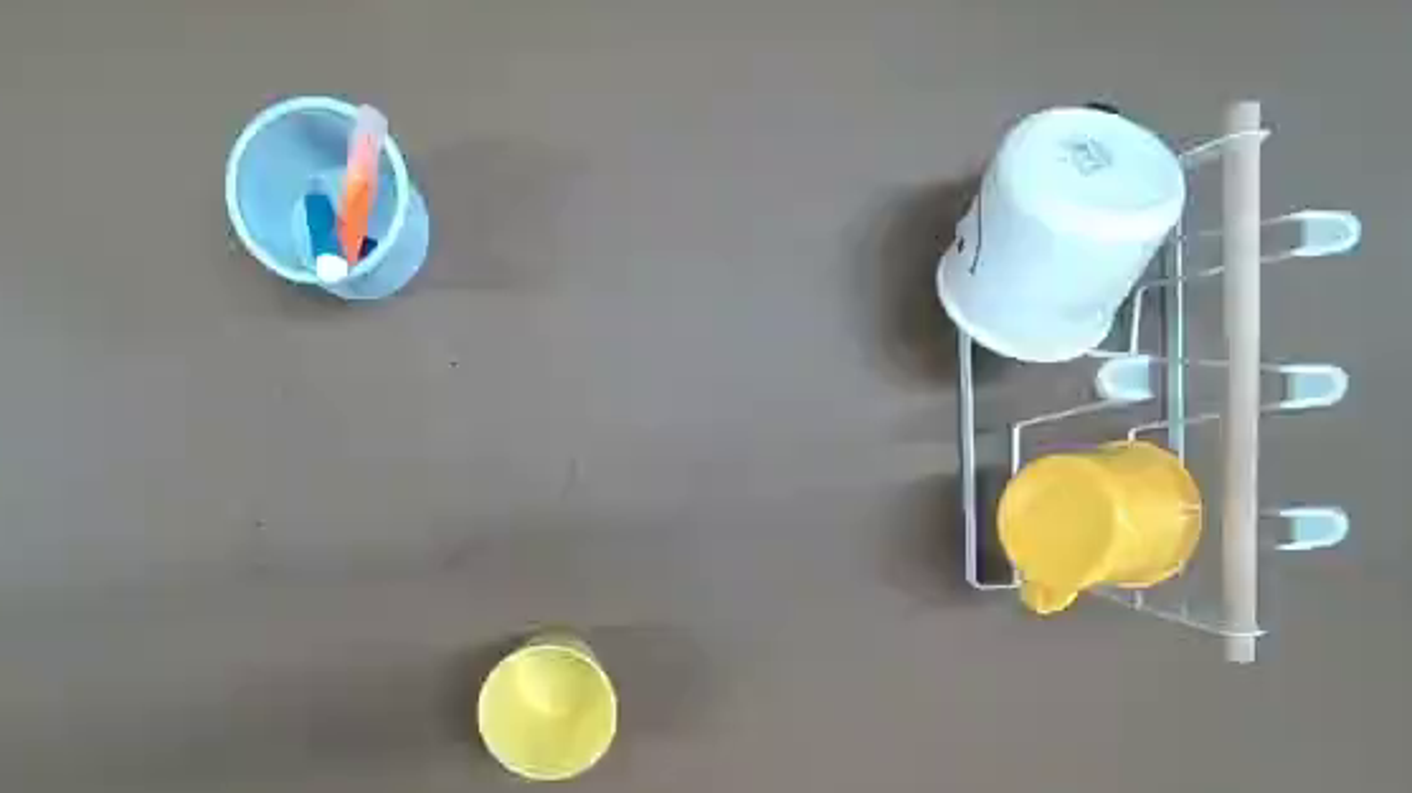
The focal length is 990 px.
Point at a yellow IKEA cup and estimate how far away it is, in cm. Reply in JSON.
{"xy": [1106, 515], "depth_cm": 45.3}
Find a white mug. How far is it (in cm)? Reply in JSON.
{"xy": [1078, 198], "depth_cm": 43.6}
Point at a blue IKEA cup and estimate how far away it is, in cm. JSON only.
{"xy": [290, 153], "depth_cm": 51.1}
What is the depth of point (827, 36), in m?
0.574
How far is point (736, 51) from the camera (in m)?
0.574
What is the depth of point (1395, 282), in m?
0.598
